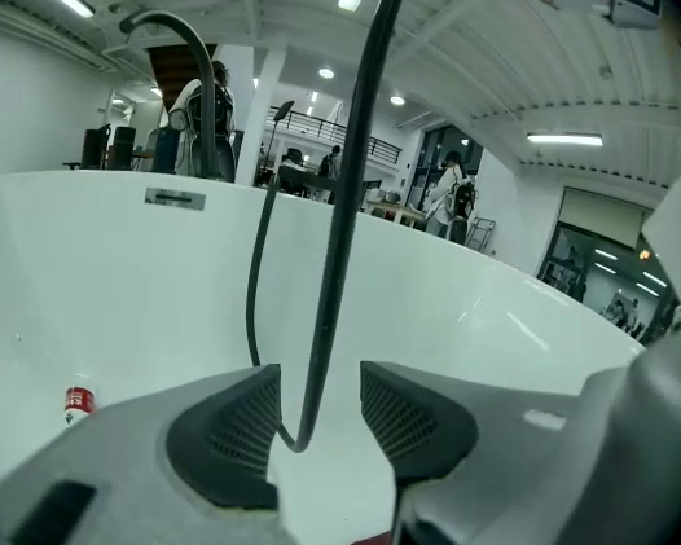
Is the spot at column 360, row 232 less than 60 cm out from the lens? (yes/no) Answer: yes
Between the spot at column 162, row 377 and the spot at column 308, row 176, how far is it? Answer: 238.2 cm
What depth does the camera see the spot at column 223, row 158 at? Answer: 117.7 cm
